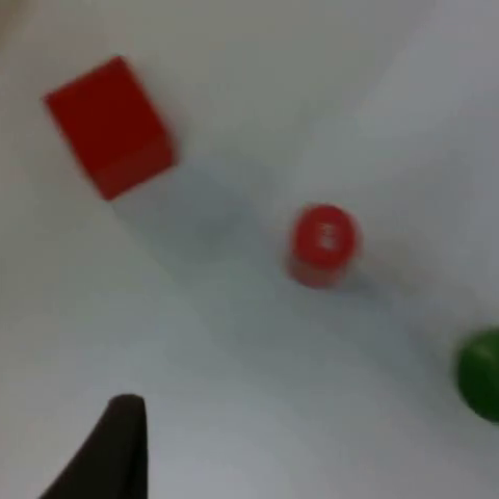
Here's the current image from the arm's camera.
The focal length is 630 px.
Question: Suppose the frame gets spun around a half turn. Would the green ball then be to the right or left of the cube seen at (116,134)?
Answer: left

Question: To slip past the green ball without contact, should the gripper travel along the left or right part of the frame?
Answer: left

